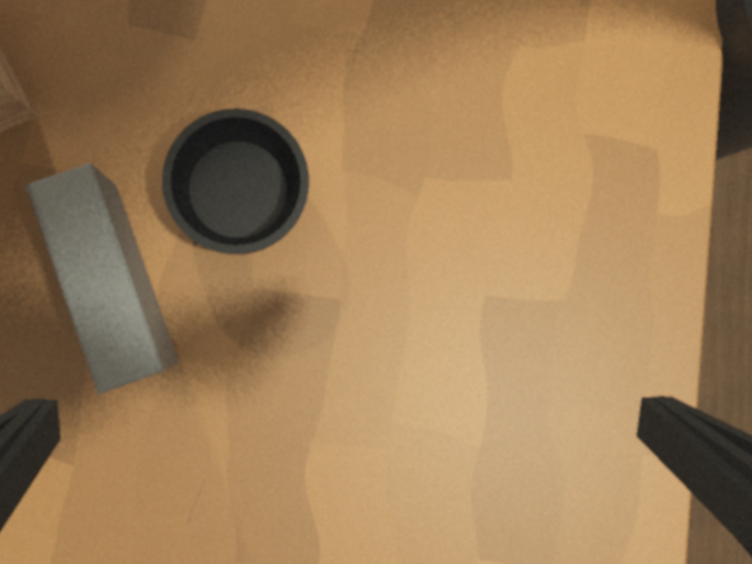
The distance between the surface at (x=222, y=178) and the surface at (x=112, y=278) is 6.4 cm.
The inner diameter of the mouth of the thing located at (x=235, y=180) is 4.6 cm.
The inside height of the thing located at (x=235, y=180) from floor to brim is 1.8 cm.
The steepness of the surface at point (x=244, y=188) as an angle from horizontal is 0°.
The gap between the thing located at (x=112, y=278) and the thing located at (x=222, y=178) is 1.7 cm.
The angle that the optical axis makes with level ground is 81°.
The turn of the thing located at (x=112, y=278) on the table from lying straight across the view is 70°.
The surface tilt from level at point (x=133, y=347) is 0°.
